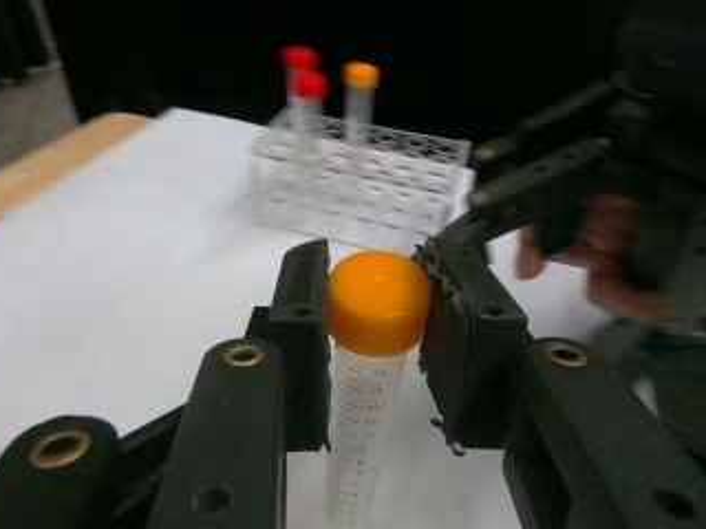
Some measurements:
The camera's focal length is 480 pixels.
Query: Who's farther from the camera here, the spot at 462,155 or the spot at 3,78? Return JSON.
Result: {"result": "spot at 3,78"}
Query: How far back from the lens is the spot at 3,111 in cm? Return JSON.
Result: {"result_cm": 189.2}
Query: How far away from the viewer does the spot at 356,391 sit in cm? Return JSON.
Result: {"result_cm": 10.0}
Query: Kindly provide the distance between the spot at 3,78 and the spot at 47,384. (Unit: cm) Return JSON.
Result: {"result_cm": 241.7}
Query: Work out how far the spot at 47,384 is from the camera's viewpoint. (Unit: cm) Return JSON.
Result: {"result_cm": 27.0}
